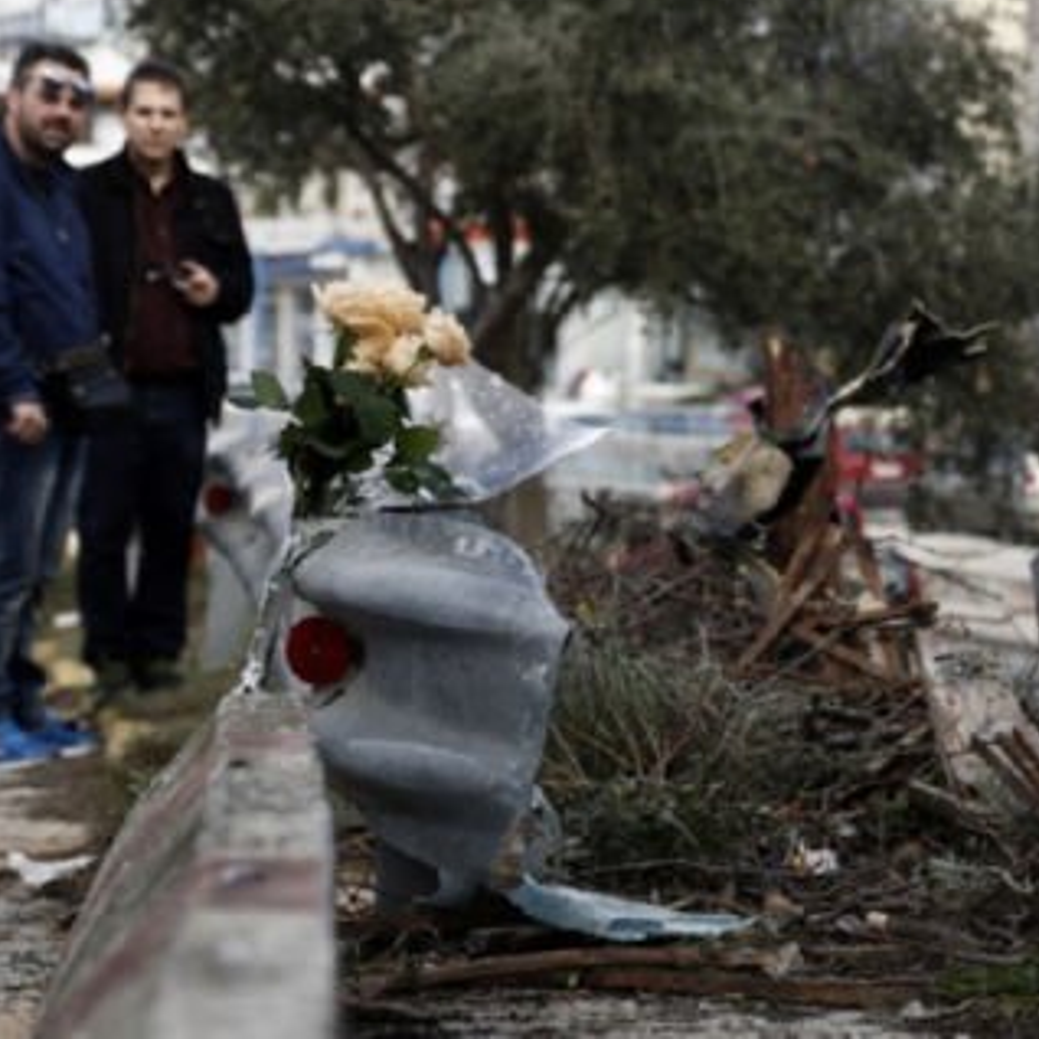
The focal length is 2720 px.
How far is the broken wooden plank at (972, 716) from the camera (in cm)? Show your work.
Edge pixels: (962, 648), (997, 802)
Physical size ≈ 39.4 cm
Size in pixels = √((997 - 962)² + (802 - 648)²) = 158 px
Depth = focal length · physical size / size in pixels = 2720 · 39.4 / 158 = 678.3 cm
